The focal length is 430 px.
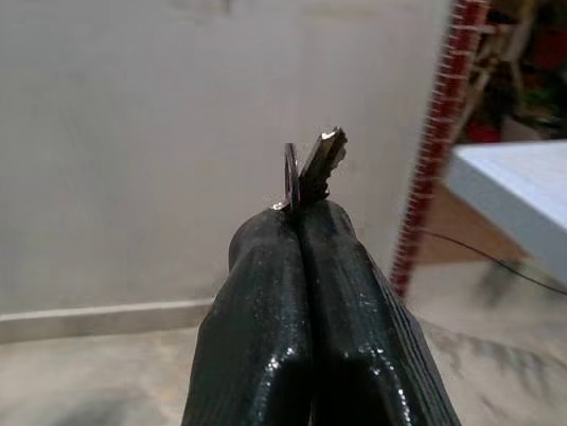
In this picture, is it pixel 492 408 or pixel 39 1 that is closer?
pixel 39 1

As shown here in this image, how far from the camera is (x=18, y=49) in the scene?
0.807 meters

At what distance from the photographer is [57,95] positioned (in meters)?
0.848

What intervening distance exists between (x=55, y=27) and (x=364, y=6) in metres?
0.617

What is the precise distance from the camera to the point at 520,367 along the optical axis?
115.2 centimetres

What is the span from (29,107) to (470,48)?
939 mm

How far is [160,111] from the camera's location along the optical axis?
0.896 meters

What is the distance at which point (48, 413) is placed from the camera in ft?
3.071

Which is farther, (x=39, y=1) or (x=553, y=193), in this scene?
(x=39, y=1)

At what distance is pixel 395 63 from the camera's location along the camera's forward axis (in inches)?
37.13

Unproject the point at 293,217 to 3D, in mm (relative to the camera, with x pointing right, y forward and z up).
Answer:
(2, 90, -1)

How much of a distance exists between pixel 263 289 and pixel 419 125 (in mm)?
1040

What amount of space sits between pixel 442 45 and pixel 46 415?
1194 mm

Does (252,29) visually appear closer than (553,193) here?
No

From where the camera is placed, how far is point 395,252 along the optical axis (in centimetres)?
119.6

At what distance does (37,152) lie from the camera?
2.897 ft

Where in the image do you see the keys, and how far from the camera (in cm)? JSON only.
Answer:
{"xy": [306, 167], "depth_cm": 9.6}

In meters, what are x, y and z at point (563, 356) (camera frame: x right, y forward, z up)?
(0.749, 1.193, -0.385)
